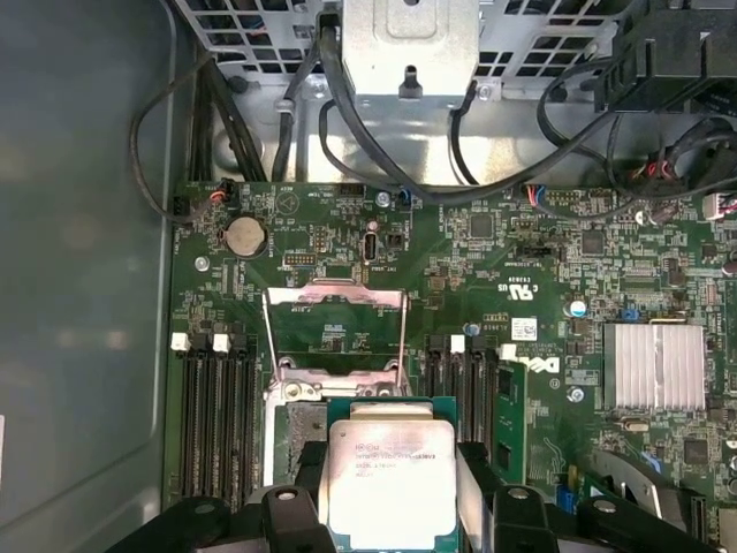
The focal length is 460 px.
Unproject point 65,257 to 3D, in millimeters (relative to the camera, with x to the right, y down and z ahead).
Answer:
(-107, -9, 161)

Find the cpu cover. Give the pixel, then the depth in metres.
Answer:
[335,293], 0.234 metres

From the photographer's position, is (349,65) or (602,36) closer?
(349,65)

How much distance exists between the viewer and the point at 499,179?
25.3 cm

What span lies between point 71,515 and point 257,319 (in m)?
0.11

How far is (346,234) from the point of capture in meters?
0.24

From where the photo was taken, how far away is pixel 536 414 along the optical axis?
0.23 m

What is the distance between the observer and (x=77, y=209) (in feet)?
0.55

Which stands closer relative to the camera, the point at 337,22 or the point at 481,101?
the point at 337,22

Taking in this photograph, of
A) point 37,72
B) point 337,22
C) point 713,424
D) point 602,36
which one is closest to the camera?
point 37,72

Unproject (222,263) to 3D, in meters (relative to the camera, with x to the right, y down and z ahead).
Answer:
(-0.075, -0.010, 0.240)

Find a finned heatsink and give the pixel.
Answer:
(655, 365)

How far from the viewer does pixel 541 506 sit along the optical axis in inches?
4.04

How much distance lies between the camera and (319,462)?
0.14 m

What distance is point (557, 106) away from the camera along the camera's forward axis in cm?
25.6

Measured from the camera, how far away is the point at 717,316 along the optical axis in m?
0.23

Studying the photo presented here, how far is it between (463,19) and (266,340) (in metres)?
0.17

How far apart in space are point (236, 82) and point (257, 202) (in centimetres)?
7.4

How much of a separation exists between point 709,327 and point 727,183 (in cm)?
7.5
